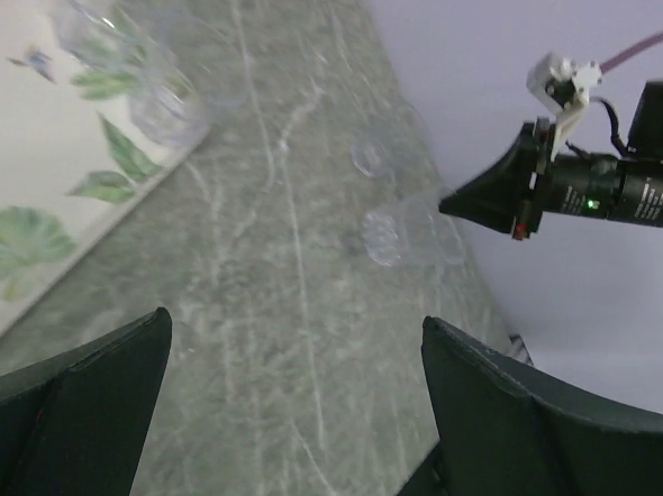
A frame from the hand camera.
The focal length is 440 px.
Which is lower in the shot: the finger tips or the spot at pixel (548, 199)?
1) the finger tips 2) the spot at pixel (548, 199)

1)

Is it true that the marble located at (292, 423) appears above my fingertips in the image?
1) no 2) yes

1)

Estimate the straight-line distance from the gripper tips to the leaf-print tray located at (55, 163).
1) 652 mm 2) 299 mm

2)

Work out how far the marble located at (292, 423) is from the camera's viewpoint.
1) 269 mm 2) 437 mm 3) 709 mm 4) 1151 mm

2)

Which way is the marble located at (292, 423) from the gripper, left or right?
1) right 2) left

2)

